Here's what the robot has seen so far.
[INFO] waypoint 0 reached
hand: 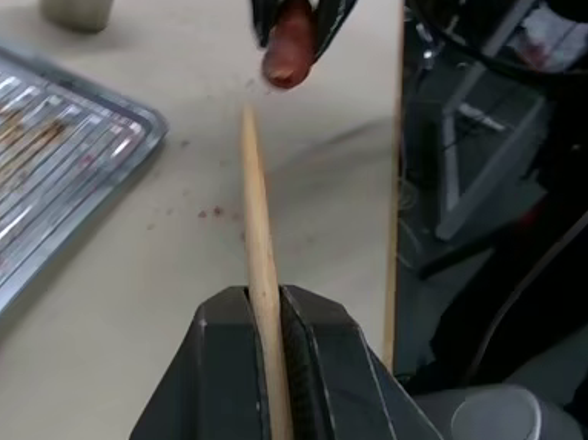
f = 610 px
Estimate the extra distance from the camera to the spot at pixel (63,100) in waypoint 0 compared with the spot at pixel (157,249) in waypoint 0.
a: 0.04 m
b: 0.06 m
b
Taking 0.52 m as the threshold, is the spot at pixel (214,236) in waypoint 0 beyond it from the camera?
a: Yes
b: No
b
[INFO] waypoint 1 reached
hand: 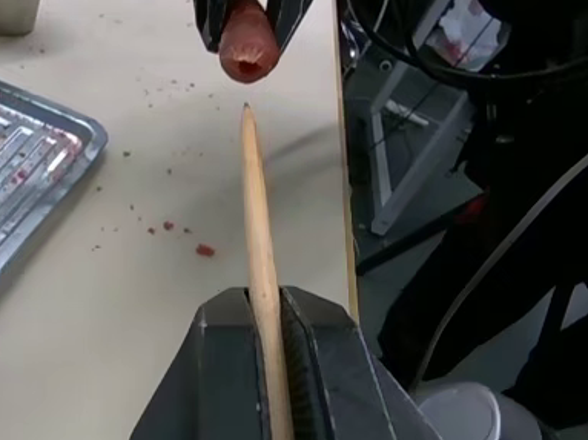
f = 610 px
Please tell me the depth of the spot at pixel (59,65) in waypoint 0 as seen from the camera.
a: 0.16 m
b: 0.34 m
b
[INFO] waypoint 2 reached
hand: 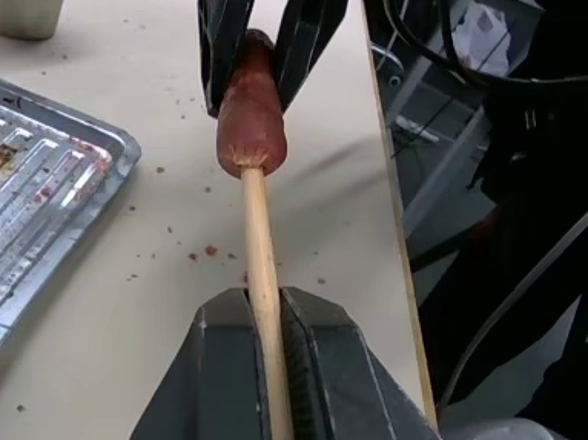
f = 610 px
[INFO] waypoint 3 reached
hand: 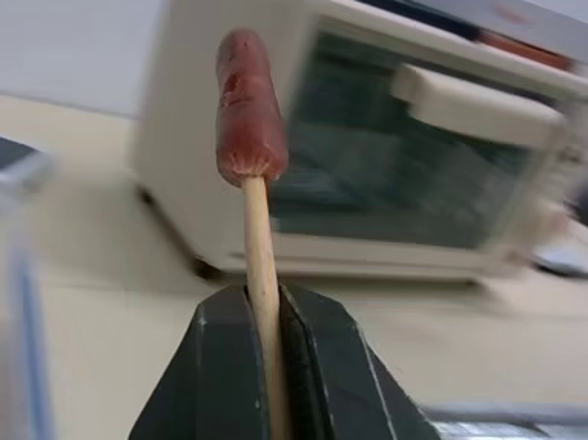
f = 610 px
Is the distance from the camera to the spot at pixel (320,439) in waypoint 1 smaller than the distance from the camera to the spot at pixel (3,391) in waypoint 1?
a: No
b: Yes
b
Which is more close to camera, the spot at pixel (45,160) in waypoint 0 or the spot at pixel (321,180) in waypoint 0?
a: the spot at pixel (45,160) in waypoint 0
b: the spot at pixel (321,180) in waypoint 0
a
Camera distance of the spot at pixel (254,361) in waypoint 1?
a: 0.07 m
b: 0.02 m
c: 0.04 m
a
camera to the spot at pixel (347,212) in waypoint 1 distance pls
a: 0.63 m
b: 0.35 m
b
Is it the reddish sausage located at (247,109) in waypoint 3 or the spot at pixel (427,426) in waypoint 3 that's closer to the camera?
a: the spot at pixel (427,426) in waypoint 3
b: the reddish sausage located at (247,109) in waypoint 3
a
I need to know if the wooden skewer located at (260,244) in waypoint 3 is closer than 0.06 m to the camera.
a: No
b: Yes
a
